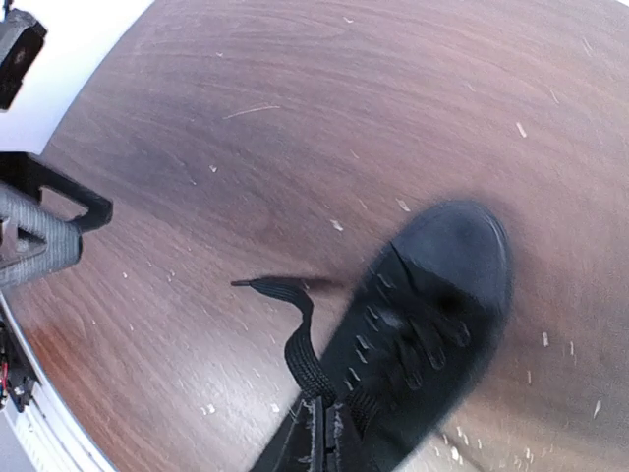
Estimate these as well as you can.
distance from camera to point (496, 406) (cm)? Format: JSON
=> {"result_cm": 16.7}
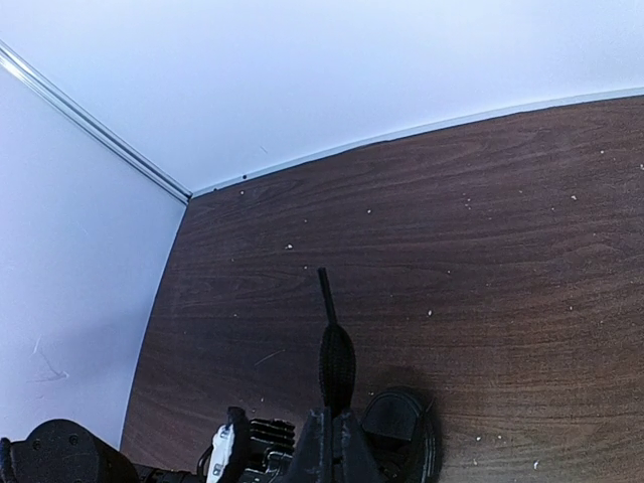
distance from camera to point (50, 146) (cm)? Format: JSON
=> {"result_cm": 54.1}
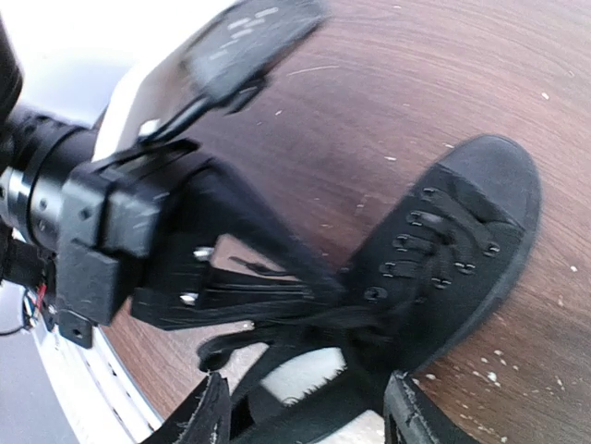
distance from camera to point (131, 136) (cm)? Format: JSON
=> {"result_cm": 9.7}
